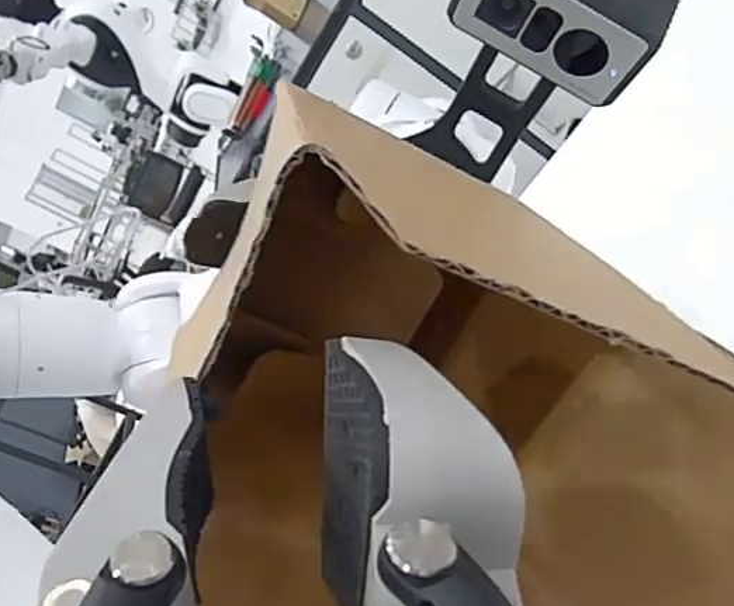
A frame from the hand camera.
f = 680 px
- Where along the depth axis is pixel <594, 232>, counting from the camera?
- 67.2cm
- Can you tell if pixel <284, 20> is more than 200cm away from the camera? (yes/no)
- no
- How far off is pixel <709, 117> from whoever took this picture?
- 61.3cm
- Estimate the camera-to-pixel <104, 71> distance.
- 206.4cm
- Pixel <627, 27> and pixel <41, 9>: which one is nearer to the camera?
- pixel <627, 27>
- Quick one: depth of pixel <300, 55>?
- 109.4cm
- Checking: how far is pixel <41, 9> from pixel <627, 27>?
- 232.8cm
